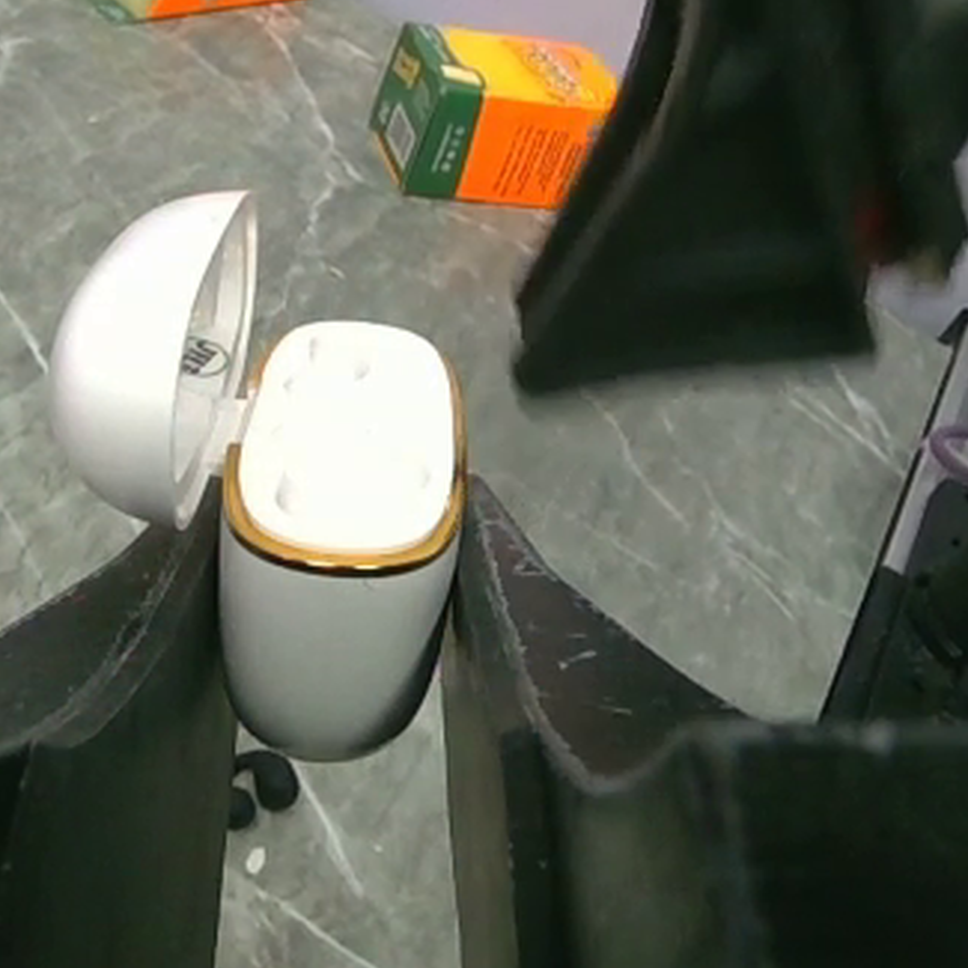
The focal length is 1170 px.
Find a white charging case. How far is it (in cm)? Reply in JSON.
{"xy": [338, 454], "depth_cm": 11.2}
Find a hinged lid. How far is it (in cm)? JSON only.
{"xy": [153, 335], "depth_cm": 10.1}
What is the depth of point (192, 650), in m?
0.099
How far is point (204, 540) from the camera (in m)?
0.114
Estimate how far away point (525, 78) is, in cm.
62.7
